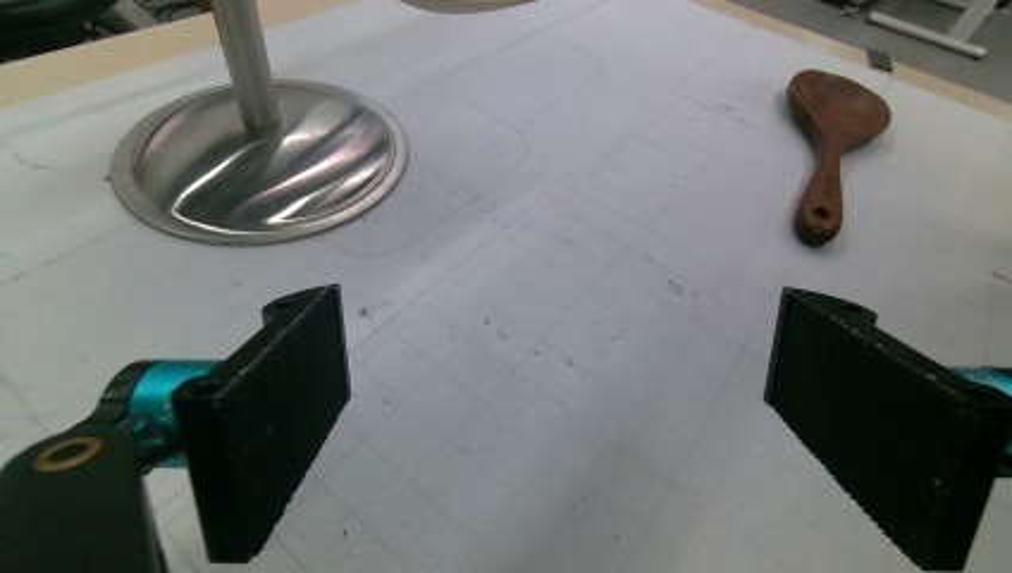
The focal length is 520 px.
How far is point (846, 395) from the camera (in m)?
0.079
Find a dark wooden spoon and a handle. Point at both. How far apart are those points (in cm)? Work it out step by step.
Dark wooden spoon: at (841, 113), depth: about 36.5 cm
Handle: at (819, 204), depth: about 28.9 cm
Gap across the image: about 9.9 cm
Depth gap = 36.5 - 28.9 = 7.6 cm
Total distance = sqrt(gap across the image^2 + depth gap^2) = sqrt(9.9^2 + 7.6^2) = 12.5 cm
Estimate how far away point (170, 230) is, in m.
0.233
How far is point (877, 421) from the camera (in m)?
0.073
